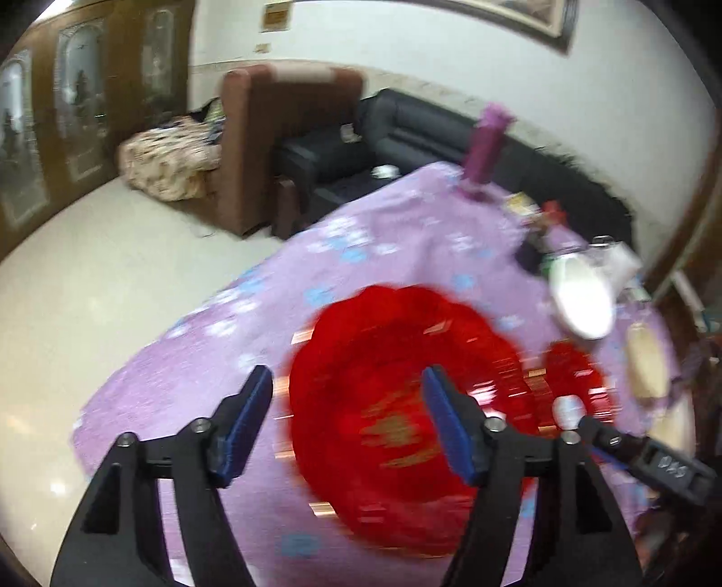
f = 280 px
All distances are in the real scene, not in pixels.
point (410,255) distance from point (178,170): 1.60 meters.
deeper of point (234,225) and point (299,424): Point (234,225).
point (192,102)/point (410,255) farther from lens: Point (192,102).
viewer distance to point (215,91): 2.00 meters.
viewer distance to point (178,170): 1.29 meters.
d(point (192,102), point (234,225)): 2.26 meters.
point (131,232) depth value: 1.36 meters.
